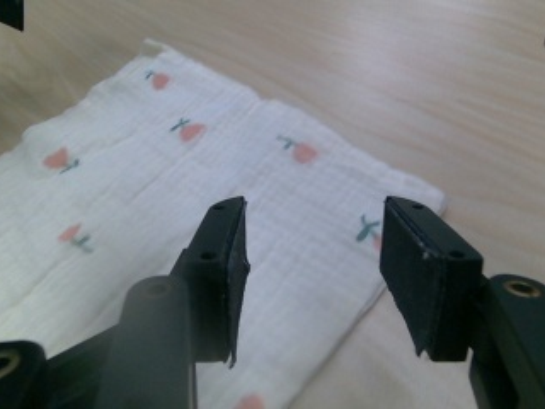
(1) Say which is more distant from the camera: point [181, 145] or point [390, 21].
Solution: Point [390, 21] sits farther back.
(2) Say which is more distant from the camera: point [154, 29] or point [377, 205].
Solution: Point [154, 29] sits farther back.
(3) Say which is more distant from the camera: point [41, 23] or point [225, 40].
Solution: Point [41, 23] sits farther back.
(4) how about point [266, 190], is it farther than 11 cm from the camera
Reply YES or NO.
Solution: YES
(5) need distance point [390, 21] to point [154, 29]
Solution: That's roughly 21.6 cm.
